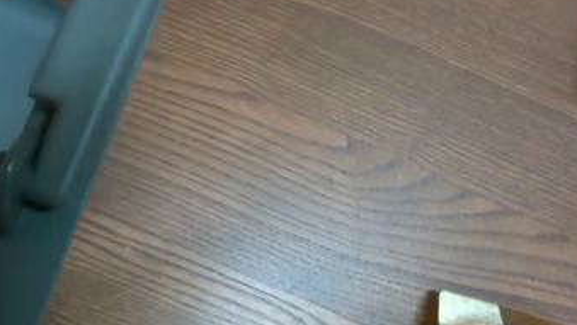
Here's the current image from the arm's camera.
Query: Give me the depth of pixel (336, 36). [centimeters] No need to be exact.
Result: 43 cm
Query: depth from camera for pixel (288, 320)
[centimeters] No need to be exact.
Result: 38 cm
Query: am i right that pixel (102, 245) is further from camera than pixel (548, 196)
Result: No
